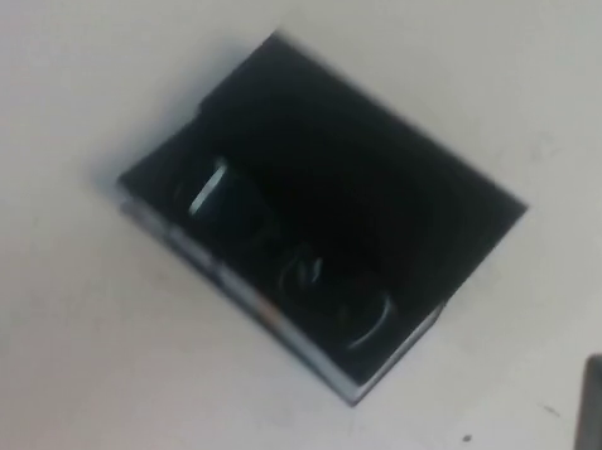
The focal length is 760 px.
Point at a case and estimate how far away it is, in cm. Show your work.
Location: (379, 196)
Endpoints: (201, 103), (442, 308)
Apparent size = sqrt((442 - 201)^2 + (308 - 103)^2) = 316 px
True size ≈ 16.4 cm
Distance = focal length * true size / apparent size = 760 * 16.4 / 316 = 39.4 cm
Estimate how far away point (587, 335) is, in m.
0.409
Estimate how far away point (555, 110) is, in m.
0.465
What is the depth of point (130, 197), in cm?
38.7
